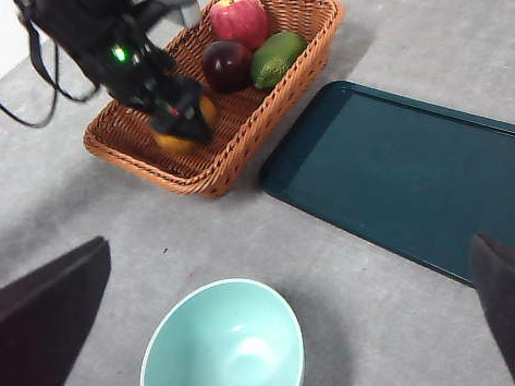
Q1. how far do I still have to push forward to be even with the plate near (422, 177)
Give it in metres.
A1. Estimated 0.304 m.

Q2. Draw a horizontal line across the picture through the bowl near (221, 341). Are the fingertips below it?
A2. No.

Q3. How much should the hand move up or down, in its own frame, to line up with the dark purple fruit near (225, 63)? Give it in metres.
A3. It's 0.054 m down in the gripper's frame.

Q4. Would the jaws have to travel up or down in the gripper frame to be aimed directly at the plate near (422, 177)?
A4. In the gripper's own frame, the vertical direction toward the plate near (422, 177) is down.

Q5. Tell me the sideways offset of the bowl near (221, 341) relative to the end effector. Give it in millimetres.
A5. It's 55 mm to the left.

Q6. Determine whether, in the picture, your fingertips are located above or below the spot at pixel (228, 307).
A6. The fingertips appear above the spot at pixel (228, 307) in the picture.

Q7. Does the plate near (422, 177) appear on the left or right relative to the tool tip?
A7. Right for the plate near (422, 177).

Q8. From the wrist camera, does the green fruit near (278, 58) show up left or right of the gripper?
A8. Easy: left.

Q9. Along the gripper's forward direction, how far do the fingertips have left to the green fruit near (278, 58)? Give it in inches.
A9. Still 16.7 in.

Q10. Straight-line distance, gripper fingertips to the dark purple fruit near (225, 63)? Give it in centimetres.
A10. 44.2 cm from the fingertips.

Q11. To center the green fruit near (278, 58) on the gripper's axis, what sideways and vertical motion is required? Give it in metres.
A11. Move 0.012 m to the left and 0.045 m down.

